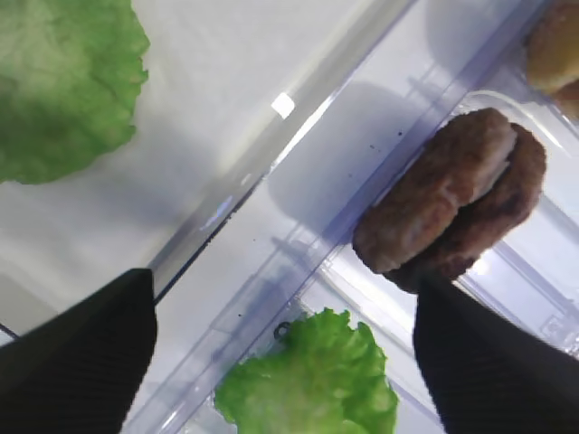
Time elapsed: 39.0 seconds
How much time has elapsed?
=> 39.0 seconds have elapsed.
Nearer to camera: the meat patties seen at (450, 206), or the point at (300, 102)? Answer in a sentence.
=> The meat patties seen at (450, 206) are closest.
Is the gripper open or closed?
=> It is open
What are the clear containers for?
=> They are normally used to hold and separate items such as food.
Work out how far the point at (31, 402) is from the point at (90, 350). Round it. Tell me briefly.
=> Somewhere around 2 cm.
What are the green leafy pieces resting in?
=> Clear plastic bins
